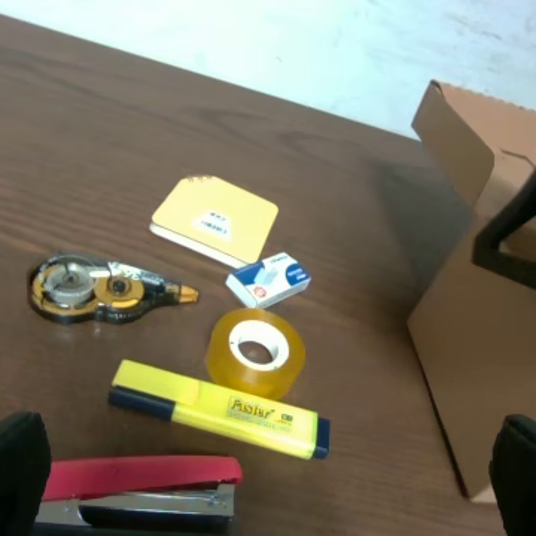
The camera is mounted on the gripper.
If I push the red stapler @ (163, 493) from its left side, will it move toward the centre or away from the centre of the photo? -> toward the centre
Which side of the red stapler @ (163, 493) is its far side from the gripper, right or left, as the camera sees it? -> left
